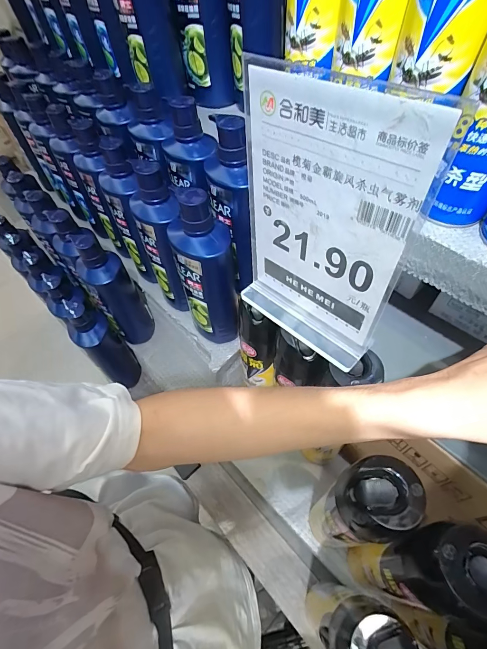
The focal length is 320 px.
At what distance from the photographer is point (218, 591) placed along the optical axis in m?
0.427

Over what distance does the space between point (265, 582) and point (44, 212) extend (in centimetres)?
67.2

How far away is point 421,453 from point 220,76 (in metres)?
0.581

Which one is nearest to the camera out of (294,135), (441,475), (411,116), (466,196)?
(411,116)

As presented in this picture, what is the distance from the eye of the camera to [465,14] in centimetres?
22.0

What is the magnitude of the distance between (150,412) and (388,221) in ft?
0.785

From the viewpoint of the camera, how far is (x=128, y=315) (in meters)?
0.575

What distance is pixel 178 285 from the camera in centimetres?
48.0

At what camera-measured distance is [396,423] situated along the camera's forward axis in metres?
0.208

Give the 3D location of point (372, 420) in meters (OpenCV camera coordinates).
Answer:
(0.088, 0.065, 0.215)

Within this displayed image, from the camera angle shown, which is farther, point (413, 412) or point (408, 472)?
point (408, 472)

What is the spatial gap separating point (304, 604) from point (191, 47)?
0.800m

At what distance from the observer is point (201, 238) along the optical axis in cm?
36.4

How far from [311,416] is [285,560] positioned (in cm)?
38.8

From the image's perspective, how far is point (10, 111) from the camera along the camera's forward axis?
0.637m

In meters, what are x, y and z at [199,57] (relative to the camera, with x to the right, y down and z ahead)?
(-0.061, -0.370, 0.437)

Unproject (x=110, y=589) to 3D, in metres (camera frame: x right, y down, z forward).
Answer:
(-0.113, 0.225, 0.267)

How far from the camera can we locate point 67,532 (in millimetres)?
267

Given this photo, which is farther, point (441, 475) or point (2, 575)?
point (441, 475)

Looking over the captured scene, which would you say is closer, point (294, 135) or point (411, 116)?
point (411, 116)

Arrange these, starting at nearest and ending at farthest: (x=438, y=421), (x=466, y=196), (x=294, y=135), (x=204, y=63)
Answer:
(x=438, y=421) → (x=294, y=135) → (x=466, y=196) → (x=204, y=63)

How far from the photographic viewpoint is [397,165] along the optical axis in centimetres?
18.4

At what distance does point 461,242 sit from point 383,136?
0.598 ft
